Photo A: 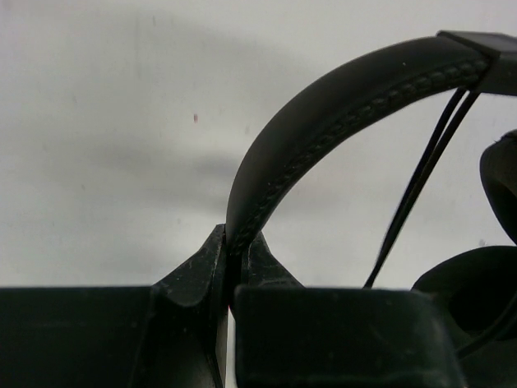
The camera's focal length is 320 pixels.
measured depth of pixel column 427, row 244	0.41 m
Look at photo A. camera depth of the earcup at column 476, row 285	0.17 m
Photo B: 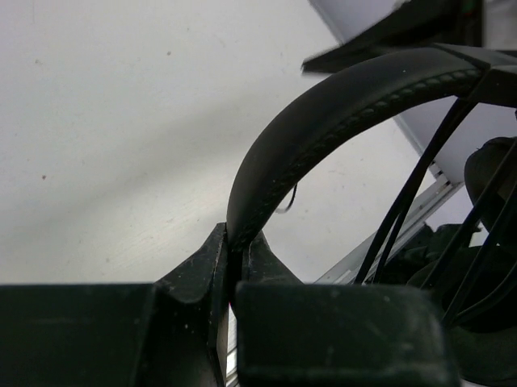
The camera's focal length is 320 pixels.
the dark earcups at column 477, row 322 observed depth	0.17 m
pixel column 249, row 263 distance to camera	0.10 m
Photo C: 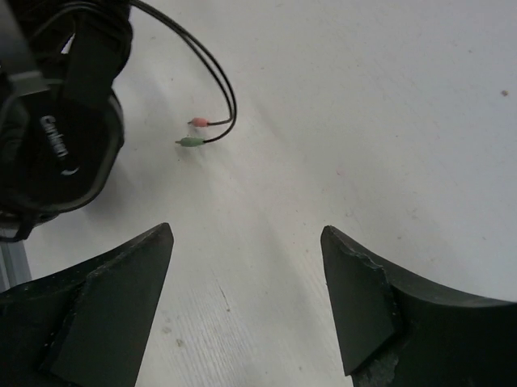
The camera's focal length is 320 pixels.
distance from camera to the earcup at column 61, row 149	0.18 m
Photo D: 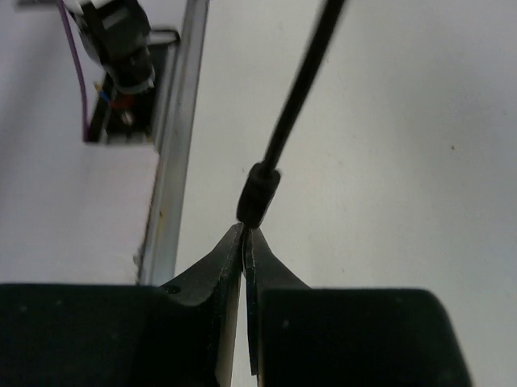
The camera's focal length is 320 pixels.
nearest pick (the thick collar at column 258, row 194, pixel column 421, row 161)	the thick collar at column 258, row 194
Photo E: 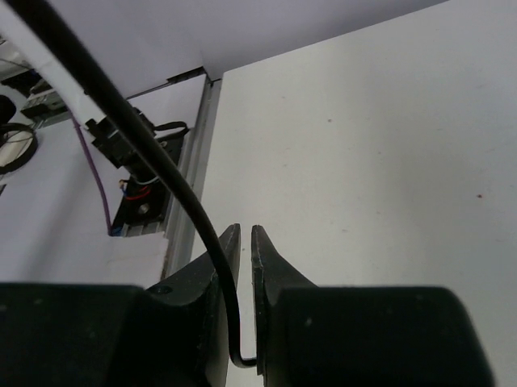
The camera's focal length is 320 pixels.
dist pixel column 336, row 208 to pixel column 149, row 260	0.27 m
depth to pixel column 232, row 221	0.44 m
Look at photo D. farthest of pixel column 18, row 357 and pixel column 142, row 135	pixel column 142, row 135
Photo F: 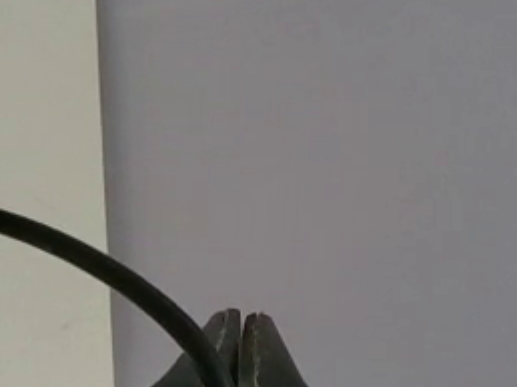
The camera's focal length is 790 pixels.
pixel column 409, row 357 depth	0.65 m
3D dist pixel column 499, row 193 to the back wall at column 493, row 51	0.11 m
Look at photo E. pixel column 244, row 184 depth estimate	0.48 m
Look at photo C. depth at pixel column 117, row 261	0.10 m
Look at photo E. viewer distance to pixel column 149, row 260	0.45 m
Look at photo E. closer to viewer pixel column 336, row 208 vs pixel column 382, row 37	pixel column 336, row 208
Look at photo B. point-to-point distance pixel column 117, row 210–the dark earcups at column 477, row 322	0.44 m
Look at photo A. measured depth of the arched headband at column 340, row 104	0.09 m
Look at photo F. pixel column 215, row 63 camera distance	0.74 m
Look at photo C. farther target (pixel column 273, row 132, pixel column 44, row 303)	pixel column 273, row 132
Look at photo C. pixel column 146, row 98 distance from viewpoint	0.34 m
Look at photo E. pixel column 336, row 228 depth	0.38 m
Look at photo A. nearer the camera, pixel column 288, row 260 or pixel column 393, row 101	pixel column 393, row 101
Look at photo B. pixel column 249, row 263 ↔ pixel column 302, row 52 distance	0.68 m
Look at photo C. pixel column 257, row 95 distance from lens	0.33 m
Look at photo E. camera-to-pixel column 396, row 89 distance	0.49 m
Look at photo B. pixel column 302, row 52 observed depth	0.68 m
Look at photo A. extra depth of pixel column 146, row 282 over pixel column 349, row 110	0.24 m
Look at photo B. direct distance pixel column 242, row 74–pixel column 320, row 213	0.31 m
